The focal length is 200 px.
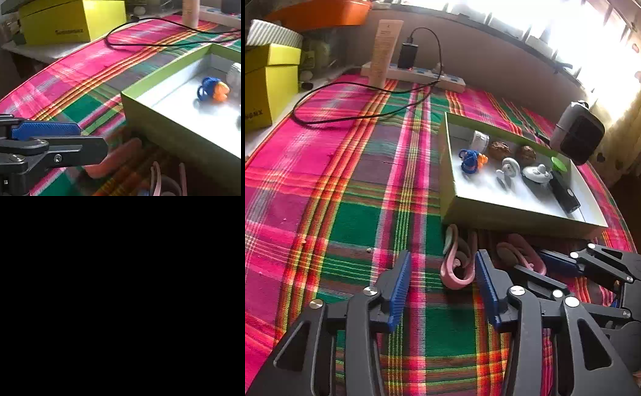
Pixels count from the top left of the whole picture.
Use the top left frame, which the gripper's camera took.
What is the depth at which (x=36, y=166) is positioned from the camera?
8.0cm

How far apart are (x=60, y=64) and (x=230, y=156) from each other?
31.1 centimetres

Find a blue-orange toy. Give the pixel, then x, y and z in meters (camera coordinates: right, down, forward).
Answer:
[213,89], at (0.088, -0.011, 0.175)

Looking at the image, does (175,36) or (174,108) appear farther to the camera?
(175,36)

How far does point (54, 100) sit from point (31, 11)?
34.5 cm

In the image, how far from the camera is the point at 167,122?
122 millimetres

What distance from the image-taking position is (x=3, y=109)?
26.9 cm

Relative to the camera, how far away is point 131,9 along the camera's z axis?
550mm

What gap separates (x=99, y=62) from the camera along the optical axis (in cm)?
30.3

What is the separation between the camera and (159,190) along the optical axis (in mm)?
101

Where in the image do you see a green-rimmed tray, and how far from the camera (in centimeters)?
(198,146), 10.9 centimeters

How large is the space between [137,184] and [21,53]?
0.57 metres

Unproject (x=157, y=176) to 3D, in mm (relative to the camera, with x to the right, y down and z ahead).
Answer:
(22, 48, 112)

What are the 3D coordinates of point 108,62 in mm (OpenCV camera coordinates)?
(-18, -54, 294)

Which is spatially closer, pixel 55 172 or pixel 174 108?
pixel 55 172

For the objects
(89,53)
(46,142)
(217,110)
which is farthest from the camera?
(89,53)

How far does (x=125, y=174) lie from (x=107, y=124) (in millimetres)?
59

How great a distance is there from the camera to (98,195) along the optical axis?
5.02 inches

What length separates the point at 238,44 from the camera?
29.6cm
